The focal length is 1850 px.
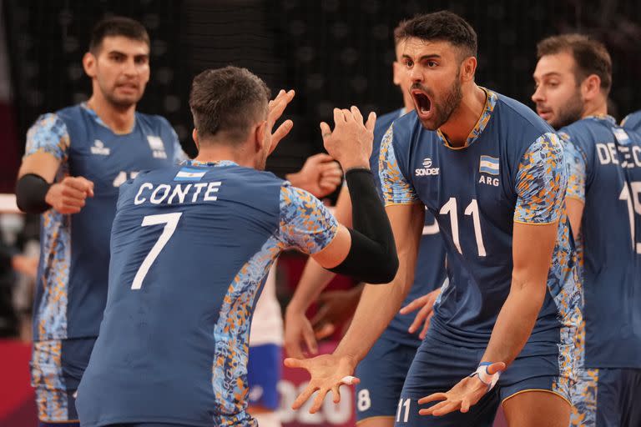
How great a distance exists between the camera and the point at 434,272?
31.1 feet

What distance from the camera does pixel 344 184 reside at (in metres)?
10.3

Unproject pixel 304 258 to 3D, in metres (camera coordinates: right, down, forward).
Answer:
(-0.20, 0.56, 22.83)

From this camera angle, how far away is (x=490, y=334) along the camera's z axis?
24.8 ft

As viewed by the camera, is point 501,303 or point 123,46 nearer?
point 501,303

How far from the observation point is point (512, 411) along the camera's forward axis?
7.16 meters

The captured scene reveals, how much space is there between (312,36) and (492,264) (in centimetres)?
1783

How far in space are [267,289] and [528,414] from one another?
20.7 feet

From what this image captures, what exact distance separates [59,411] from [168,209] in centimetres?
375

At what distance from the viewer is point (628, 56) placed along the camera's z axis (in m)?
25.6

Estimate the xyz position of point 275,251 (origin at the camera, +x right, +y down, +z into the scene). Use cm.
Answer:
(-15, 13, 617)

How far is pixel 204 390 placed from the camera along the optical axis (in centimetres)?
573

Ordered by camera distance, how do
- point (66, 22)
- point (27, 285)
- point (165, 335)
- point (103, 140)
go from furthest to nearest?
point (27, 285) → point (66, 22) → point (103, 140) → point (165, 335)

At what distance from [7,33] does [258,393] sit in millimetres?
11896

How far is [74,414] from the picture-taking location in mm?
9531

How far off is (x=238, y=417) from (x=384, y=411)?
3236 millimetres

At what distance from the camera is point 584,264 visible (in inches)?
351

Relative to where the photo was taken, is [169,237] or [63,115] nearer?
[169,237]

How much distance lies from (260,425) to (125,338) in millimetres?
6898

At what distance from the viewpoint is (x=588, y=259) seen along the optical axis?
8898 mm

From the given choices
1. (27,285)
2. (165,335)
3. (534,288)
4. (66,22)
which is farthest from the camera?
(27,285)

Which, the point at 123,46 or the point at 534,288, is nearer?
the point at 534,288

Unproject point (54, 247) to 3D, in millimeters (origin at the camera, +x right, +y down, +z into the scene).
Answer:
(-1414, 180, 9828)
